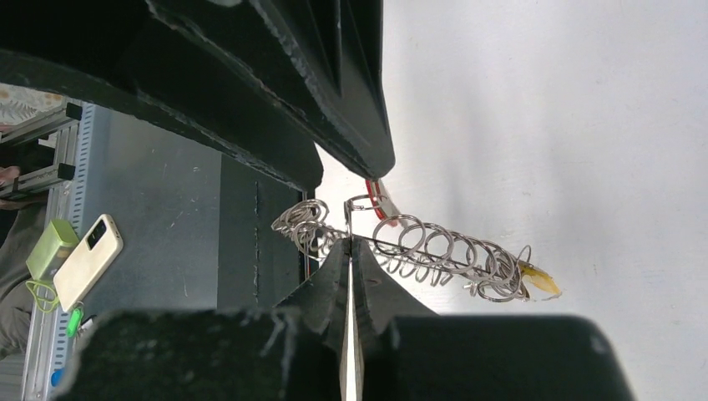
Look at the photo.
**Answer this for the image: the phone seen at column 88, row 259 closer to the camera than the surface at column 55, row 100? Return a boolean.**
True

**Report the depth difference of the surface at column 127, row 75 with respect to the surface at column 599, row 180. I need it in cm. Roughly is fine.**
-23 cm

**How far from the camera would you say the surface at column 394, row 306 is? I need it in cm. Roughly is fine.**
8 cm

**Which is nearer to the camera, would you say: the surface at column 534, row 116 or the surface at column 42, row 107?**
The surface at column 534, row 116

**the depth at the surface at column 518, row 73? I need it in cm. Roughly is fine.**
36 cm

